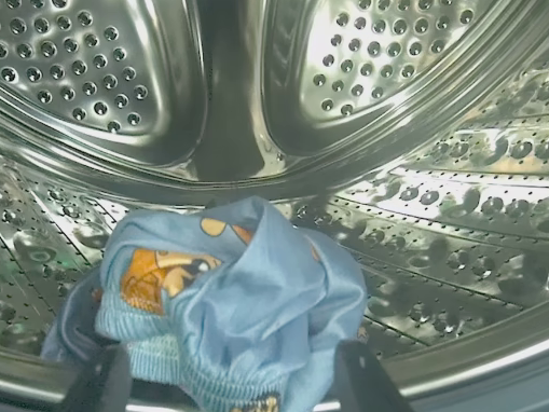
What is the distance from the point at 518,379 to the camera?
169mm

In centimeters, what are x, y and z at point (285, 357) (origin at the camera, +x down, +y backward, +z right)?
(4.3, -14.4, 0.3)

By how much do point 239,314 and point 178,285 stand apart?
0.065 ft

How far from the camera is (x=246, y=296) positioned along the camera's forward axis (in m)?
0.146

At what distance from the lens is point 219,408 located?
5.59 inches

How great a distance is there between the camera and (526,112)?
13.93 inches

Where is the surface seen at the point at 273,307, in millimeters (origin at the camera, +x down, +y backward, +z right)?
(29, -146, -1)

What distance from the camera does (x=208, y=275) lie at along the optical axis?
0.147m

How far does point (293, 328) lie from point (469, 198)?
0.235 metres

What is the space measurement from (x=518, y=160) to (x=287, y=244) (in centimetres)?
24.4

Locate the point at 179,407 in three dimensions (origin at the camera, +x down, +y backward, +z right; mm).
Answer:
(60, -151, -29)

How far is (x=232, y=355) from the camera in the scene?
0.142 metres

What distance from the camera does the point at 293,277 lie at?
150 millimetres

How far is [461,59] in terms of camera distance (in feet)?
1.247

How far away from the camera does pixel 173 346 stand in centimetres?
14.5
